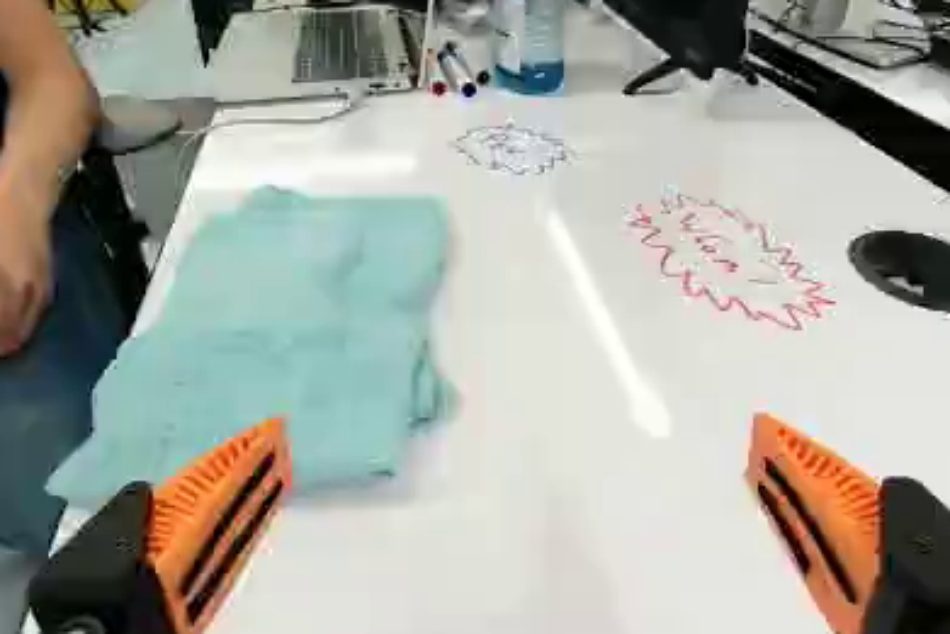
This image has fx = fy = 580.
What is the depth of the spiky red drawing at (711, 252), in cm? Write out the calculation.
Actual size ~ 15.1 cm
Opposite edges: (626, 217), (834, 304)
Apparent size = sqrt((834 - 626)**2 + (304 - 217)**2) = 225 px
Depth = focal length * actual size / apparent size = 580 * 15.1 / 225 = 38.9 cm
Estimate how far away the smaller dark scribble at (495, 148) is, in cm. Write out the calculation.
Actual size ~ 9.9 cm
Opposite edges: (455, 148), (564, 148)
Apparent size = 564 - 455 = 109 px
Depth = focal length * actual size / apparent size = 580 * 9.9 / 109 = 52.7 cm
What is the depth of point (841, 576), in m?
0.128
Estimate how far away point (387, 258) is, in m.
0.378
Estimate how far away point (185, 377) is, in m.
0.285
